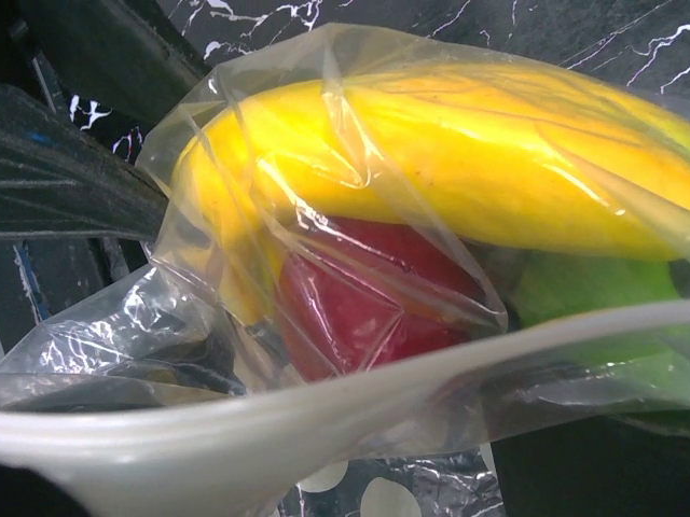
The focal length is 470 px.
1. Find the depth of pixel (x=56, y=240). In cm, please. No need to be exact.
The camera is 32 centimeters from pixel (x=56, y=240).
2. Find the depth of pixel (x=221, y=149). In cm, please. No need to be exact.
The camera is 12 centimeters from pixel (x=221, y=149).
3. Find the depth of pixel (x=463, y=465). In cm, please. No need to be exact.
The camera is 20 centimeters from pixel (x=463, y=465).
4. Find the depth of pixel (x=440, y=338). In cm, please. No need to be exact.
The camera is 11 centimeters from pixel (x=440, y=338).
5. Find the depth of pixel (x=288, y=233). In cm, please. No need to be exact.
The camera is 11 centimeters from pixel (x=288, y=233).
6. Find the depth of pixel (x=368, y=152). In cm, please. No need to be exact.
The camera is 10 centimeters from pixel (x=368, y=152).
